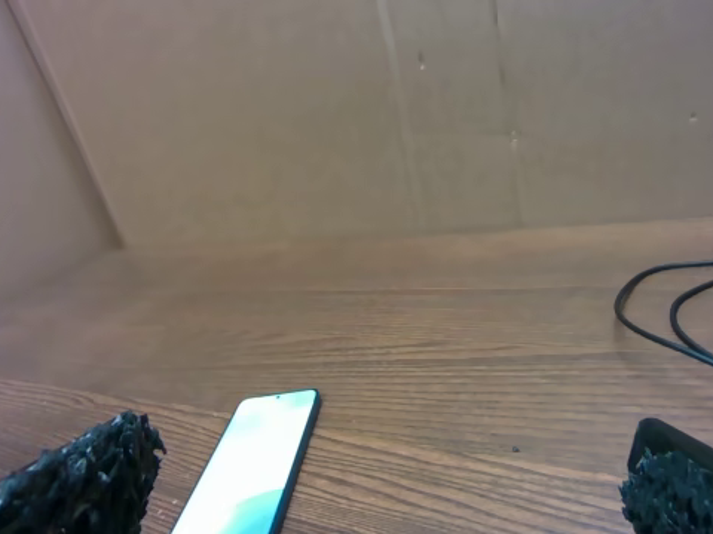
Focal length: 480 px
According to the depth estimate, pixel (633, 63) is 48.1 cm from the camera.
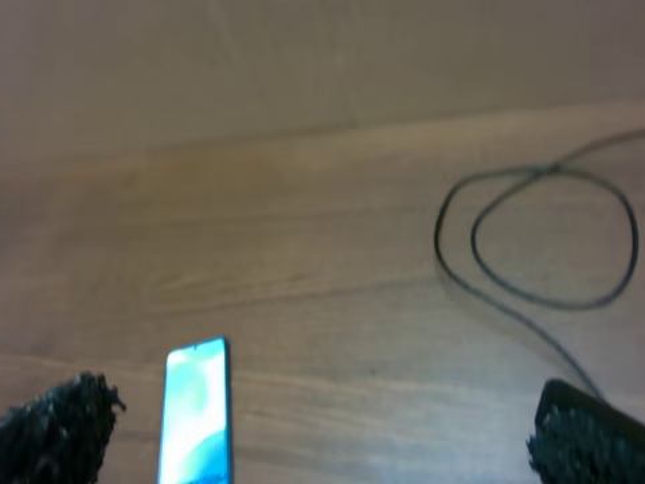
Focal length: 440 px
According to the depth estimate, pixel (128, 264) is 61.6 cm from the camera.
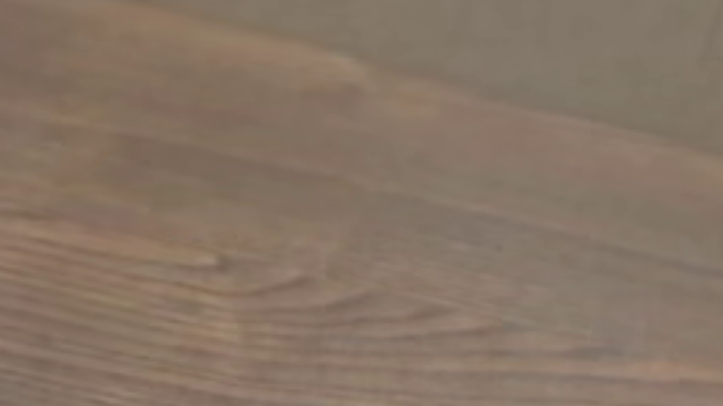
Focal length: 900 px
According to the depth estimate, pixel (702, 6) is 57.1 cm from the camera.
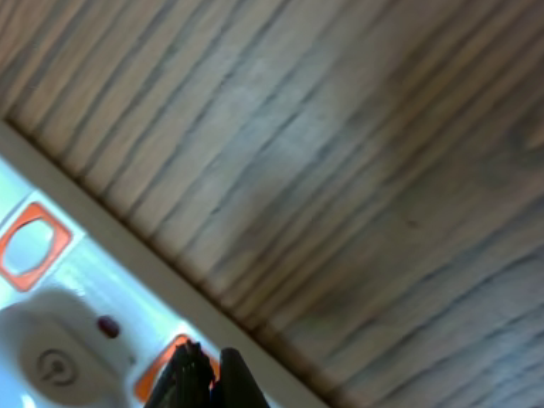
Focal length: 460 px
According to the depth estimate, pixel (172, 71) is 12.7 cm from the camera.
